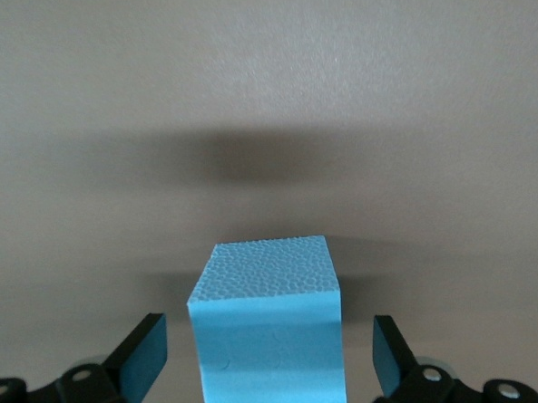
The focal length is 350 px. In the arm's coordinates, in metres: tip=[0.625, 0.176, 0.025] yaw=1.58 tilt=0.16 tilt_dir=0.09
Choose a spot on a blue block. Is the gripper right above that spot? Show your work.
Blue block: at (268, 321)
Spot straight below the gripper: (271, 322)
Error right in the picture ≈ 0.001 m
Error up in the picture ≈ 0.019 m
Picture right, in the arm's axes = (cos(yaw), sin(yaw)) = (cos(1.58), sin(1.58)) = (-0.009, 1.000)
Picture up, in the arm's axes = (-sin(yaw), cos(yaw)) = (-1.000, -0.009)
Move = error right × picture right + error up × picture up = 0.001 × (-0.009, 1.000) + 0.019 × (-1.000, -0.009) = (-0.019, 0.001) m
Target = tip + move = (0.625, 0.176) + (-0.019, 0.001) = (0.606, 0.177) m
Length of the move = √((-0.019)² + 0.001²) = 0.019 m
Lined up (within 0.02 m)? 0.019 < 0.02, so yes
